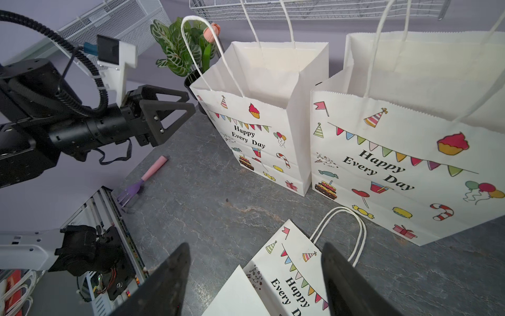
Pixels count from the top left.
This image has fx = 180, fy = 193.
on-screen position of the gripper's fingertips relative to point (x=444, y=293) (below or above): Above.
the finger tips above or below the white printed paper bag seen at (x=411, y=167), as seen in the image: Below.
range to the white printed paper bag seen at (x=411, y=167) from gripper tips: 20.4 cm.
